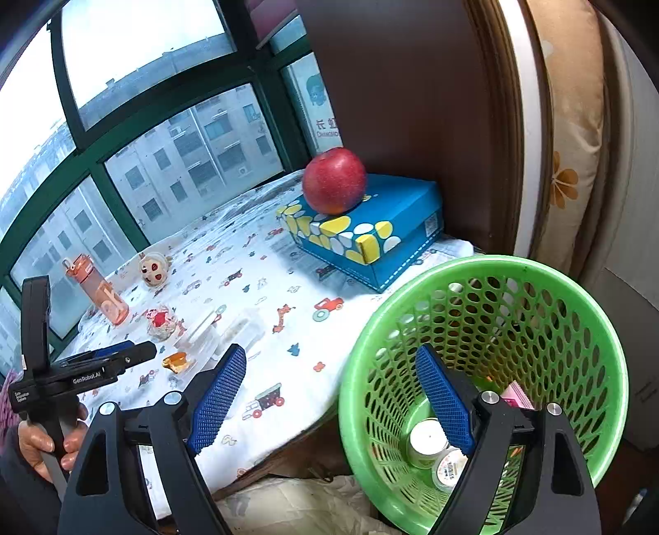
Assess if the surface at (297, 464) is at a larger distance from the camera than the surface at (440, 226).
no
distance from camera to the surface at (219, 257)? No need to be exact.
approximately 55 cm
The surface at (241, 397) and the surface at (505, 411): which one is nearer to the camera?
the surface at (505, 411)
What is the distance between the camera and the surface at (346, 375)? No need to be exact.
approximately 19 cm
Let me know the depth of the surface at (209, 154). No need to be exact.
approximately 70 cm
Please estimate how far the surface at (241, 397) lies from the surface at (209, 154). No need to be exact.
approximately 76 cm
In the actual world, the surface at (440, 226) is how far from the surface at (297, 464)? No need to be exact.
approximately 40 cm
